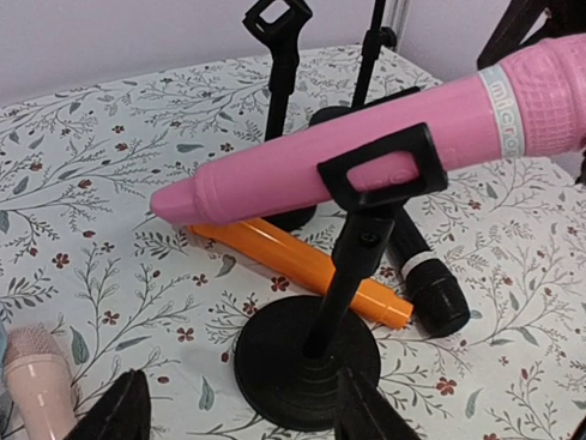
Input: If the gripper's fingertips can travel only 30 cm, is the pink microphone near (544, 101) out of reach?
a) No
b) Yes
Output: a)
Input: When the pink microphone near (544, 101) is moved over to the orange microphone near (257, 237), does it end up farther from the camera or closer to it?
a) closer
b) farther
Output: b)
Input: Measured against the pink microphone near (544, 101), does the orange microphone near (257, 237) sit left or right in the frame?
a) right
b) left
Output: b)
Input: On the screen, which way vertically is the orange microphone near (257, 237) from the pink microphone near (544, 101)? Up or down?
a) up
b) down
Output: b)
